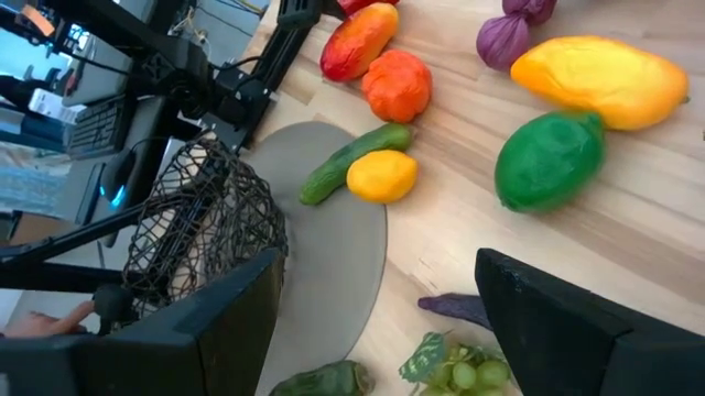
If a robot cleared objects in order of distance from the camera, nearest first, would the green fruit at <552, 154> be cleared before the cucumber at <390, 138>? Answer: Yes.
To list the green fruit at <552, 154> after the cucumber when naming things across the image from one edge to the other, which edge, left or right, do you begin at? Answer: Left.
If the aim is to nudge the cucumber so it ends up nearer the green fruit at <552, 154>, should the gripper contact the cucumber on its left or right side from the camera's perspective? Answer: Left.
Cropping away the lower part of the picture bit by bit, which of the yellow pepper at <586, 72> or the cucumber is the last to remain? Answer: The yellow pepper.
